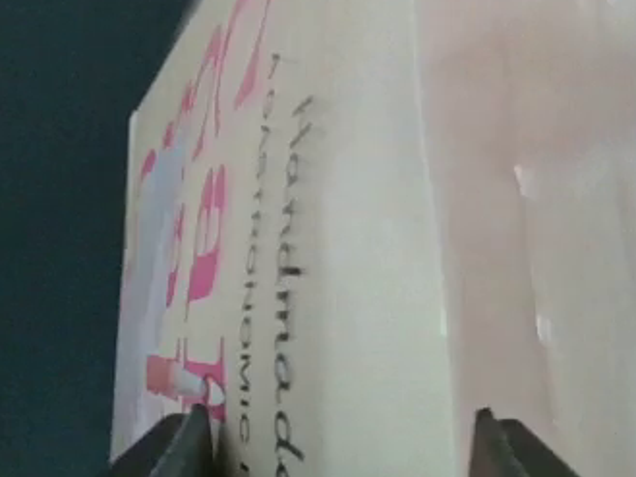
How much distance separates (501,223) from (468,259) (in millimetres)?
20

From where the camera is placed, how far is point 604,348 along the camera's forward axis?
0.287m

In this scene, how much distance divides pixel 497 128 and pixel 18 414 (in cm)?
22.3

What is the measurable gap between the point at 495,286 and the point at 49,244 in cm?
18.2

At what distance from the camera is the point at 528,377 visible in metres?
0.296

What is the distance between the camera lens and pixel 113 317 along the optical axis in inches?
12.20

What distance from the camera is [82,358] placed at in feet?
1.011

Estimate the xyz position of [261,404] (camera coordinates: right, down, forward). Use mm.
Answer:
(-7, 20, 94)

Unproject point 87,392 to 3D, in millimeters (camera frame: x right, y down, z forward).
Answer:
(-91, 61, 306)

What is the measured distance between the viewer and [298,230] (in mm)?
95

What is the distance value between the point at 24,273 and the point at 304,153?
0.816ft

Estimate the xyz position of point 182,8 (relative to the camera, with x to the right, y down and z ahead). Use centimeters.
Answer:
(-5.9, -10.1, 32.7)

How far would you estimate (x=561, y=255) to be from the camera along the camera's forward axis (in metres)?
0.297

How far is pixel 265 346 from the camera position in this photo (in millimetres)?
95

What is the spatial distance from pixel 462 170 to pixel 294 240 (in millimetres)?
221

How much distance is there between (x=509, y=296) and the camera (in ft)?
0.986

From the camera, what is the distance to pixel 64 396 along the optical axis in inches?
12.06
